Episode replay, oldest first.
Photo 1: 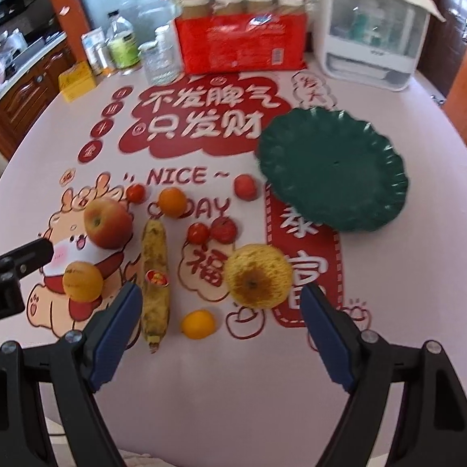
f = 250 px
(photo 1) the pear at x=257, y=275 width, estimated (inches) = 2.7
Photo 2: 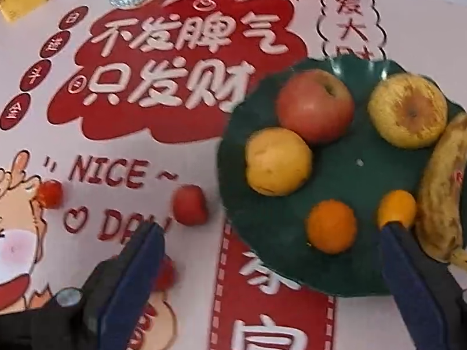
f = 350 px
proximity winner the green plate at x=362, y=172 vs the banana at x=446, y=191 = banana
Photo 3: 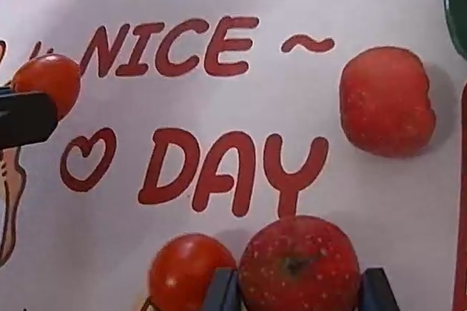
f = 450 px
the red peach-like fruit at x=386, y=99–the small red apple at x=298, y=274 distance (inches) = 2.2
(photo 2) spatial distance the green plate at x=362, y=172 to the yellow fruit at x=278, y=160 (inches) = 3.3
